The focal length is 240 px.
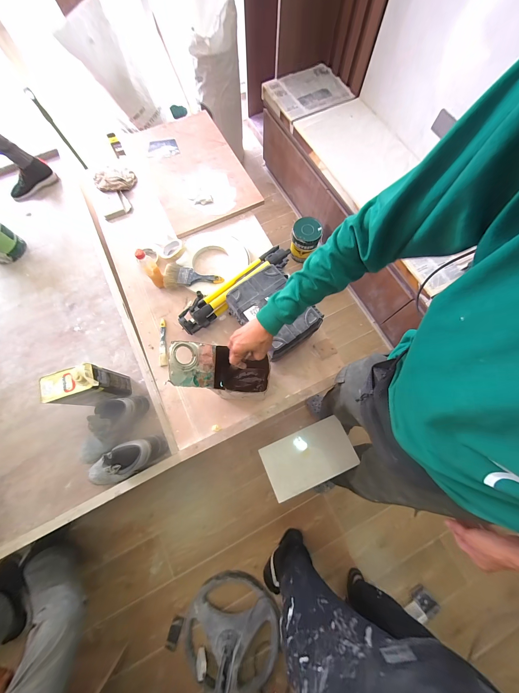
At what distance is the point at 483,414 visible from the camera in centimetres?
25.4

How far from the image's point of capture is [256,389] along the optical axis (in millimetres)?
795

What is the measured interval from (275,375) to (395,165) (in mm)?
1430

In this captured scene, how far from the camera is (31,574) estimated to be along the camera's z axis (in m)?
0.963

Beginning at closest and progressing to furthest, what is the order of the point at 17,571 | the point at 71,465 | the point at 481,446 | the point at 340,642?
1. the point at 481,446
2. the point at 340,642
3. the point at 71,465
4. the point at 17,571

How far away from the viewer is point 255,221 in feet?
3.358

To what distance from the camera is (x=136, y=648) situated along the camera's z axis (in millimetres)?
1011

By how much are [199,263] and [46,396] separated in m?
0.677

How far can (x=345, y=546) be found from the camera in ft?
3.670

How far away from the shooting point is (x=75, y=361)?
1028 millimetres

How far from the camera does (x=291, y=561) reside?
857mm

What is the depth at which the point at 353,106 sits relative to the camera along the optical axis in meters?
1.308

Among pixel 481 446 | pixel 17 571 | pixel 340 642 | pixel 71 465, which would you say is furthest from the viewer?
pixel 17 571

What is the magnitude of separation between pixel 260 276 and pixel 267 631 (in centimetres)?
149.6

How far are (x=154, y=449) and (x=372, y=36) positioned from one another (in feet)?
8.820

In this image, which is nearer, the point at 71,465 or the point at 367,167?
the point at 71,465

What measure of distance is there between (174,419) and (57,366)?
654 mm

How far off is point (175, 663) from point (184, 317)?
1.470 meters

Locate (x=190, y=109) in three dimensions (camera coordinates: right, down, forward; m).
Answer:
(-0.451, -1.550, 1.558)

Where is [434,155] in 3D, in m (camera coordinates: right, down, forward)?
(0.177, -0.193, 0.244)

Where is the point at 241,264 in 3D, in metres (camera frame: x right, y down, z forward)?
(-0.073, -0.330, 0.961)

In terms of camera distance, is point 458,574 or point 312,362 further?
point 458,574

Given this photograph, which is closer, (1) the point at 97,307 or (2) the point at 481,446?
(2) the point at 481,446
